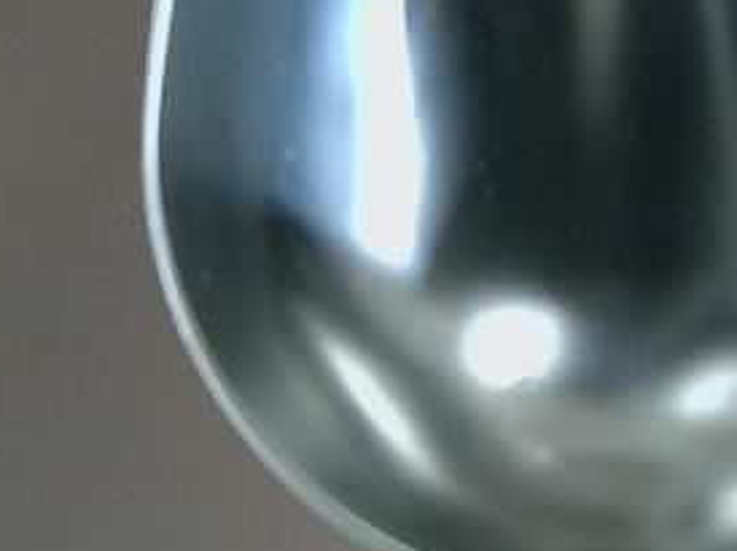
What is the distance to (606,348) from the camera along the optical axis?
13.9 centimetres

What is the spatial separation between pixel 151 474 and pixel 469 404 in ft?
0.606

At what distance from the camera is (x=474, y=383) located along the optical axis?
0.140m

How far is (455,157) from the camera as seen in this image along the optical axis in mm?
141

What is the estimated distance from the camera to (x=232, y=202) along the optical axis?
0.146m

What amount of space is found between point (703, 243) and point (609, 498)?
0.102ft

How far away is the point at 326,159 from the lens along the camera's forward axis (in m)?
0.144

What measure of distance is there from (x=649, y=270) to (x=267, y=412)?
0.154 ft

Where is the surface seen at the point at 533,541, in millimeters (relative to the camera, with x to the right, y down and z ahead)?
(18, 30, 136)

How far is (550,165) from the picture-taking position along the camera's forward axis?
0.140 meters

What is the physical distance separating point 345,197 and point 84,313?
0.590ft

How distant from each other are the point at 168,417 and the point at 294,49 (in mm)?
180

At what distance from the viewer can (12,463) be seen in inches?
12.21

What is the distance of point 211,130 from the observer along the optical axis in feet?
0.483

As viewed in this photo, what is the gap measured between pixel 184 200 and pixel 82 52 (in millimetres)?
174

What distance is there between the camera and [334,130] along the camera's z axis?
144mm

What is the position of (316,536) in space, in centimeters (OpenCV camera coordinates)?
(-1.3, 6.5, 30.9)

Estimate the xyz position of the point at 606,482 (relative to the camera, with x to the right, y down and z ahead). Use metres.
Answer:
(0.027, 0.023, 0.137)
